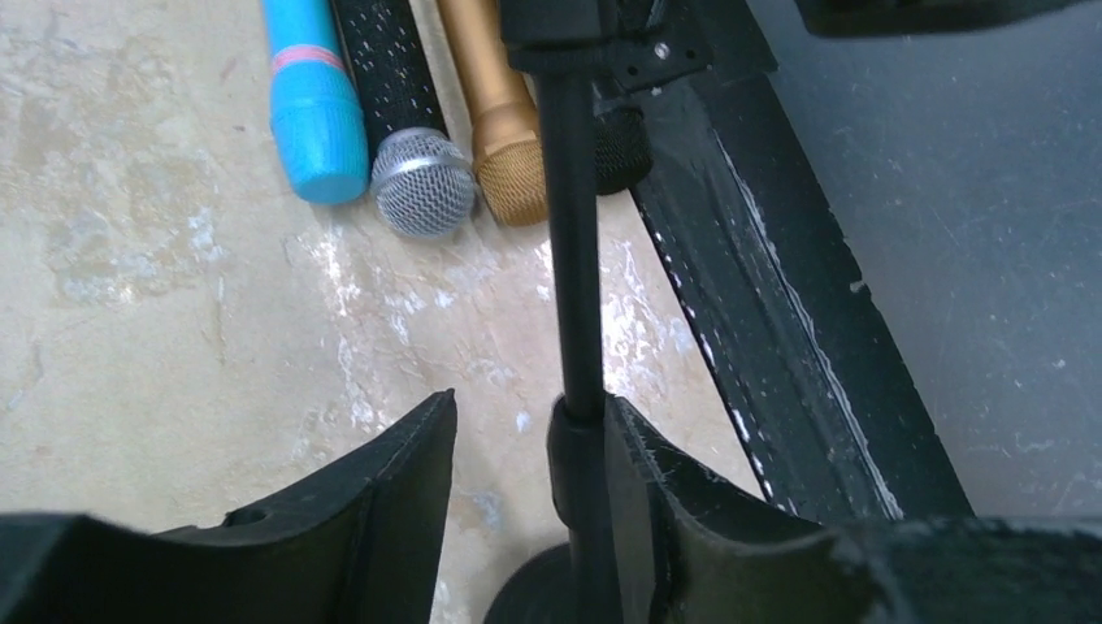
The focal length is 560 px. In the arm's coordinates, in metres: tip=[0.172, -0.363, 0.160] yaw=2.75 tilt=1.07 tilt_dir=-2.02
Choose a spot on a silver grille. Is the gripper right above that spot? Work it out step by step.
Silver grille: pixel (404, 138)
Where the gripper would land: (510, 426)
Error right in the picture ~ -0.055 m
Error up in the picture ~ 0.134 m
Picture right, in the arm's axes = (cos(yaw), sin(yaw)) = (cos(2.75), sin(2.75)) = (-0.924, 0.382)
Picture up, in the arm's axes = (-sin(yaw), cos(yaw)) = (-0.382, -0.924)
Move = error right * picture right + error up * picture up = -0.055 * (-0.924, 0.382) + 0.134 * (-0.382, -0.924) = (0.000, -0.145) m
New position = tip + move = (0.172, -0.363) + (0.000, -0.145) = (0.172, -0.508) m
Length of the move = sqrt(0.000**2 + (-0.145)**2) = 0.145 m
Lined up (within 0.02 m)? 0.145 >= 0.02, so no
